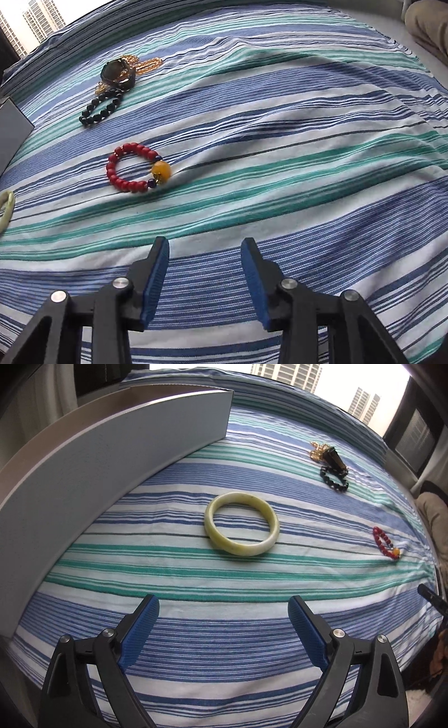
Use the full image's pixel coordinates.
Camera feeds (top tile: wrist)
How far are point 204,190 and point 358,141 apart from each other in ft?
0.484

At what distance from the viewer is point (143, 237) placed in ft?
0.507

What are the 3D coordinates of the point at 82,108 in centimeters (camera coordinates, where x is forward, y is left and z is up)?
(29.6, 24.0, 13.0)

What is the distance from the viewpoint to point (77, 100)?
0.319 metres

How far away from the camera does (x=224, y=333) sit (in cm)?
11.0

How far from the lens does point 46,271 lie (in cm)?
14.6

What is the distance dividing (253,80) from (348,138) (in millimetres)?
132

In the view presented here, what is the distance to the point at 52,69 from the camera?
18.26 inches

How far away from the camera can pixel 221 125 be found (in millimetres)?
204

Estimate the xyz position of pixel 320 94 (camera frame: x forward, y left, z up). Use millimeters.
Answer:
(211, -110, 97)

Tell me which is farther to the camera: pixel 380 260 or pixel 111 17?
pixel 111 17

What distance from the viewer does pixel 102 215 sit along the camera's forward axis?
172 mm

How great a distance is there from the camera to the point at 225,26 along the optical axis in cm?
36.6

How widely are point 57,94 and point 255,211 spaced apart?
0.538m

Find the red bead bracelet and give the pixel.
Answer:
(136, 168)

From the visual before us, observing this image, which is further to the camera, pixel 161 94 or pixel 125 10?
pixel 125 10

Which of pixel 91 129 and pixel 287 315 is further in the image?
pixel 91 129

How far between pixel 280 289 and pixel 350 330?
0.034 meters
